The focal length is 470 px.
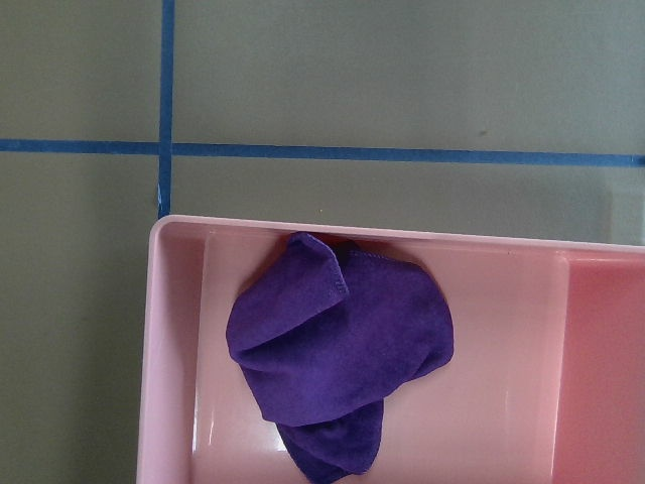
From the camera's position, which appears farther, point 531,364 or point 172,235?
point 531,364

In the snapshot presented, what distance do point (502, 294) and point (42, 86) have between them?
1.354 ft

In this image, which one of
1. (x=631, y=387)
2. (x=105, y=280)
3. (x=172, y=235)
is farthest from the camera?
(x=105, y=280)

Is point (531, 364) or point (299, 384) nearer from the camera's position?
point (299, 384)

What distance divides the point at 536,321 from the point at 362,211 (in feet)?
0.565

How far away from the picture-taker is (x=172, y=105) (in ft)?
1.245

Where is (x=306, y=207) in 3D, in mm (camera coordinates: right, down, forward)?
(-14, -28, 385)

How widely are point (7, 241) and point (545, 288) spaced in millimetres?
445

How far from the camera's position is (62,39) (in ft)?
1.230

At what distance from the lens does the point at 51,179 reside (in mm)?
378

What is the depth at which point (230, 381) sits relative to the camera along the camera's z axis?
0.379m

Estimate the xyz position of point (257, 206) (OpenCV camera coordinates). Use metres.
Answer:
(-0.055, -0.028, 0.384)

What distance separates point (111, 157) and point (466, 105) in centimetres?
29.4

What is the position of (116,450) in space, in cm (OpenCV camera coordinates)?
(-17.2, 17.4, 38.5)

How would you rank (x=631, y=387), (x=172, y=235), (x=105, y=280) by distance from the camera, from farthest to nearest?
(x=105, y=280) > (x=631, y=387) > (x=172, y=235)

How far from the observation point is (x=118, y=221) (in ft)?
1.247

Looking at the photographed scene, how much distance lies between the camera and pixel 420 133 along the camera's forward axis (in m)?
0.387

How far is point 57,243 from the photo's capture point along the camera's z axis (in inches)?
14.93

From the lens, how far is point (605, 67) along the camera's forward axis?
0.390 metres

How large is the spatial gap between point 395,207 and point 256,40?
17.7cm

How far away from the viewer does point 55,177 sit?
37.8 cm

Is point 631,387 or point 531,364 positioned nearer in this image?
point 631,387

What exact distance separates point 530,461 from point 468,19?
1.223 ft
